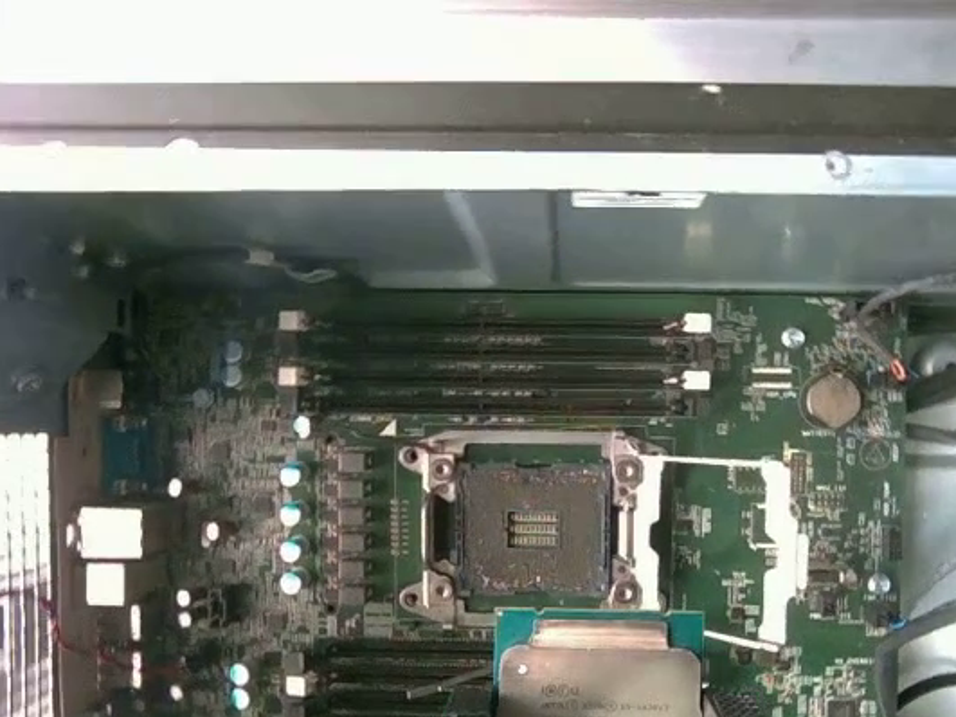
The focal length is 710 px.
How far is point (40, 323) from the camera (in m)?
0.202
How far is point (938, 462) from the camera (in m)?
0.291
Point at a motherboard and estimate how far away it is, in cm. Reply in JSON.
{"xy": [396, 467], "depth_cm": 27.9}
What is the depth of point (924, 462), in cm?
29.1
